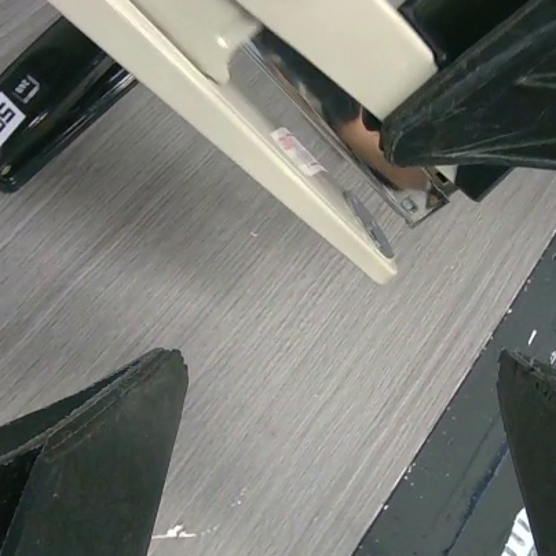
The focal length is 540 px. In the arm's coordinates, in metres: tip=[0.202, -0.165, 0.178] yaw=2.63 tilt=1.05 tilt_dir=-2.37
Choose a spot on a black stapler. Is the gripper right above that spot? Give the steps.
Black stapler: pixel (40, 98)
Where the gripper would land: (208, 354)
Gap right in the image ≈ -0.084 m
Gap up in the image ≈ 0.110 m
Image right, in the arm's axes = (cos(yaw), sin(yaw)) = (cos(2.63), sin(2.63)) = (-0.872, 0.490)
Image up, in the arm's axes = (-sin(yaw), cos(yaw)) = (-0.490, -0.872)
Move = gap right × image right + gap up × image up = -0.084 × (-0.872, 0.490) + 0.110 × (-0.490, -0.872) = (0.019, -0.137) m
Target = tip + move = (0.202, -0.165) + (0.019, -0.137) = (0.221, -0.302) m
Distance to move = √(0.019² + (-0.137)²) = 0.138 m
Lined up (within 0.02 m)? 0.138 ≥ 0.02, so no
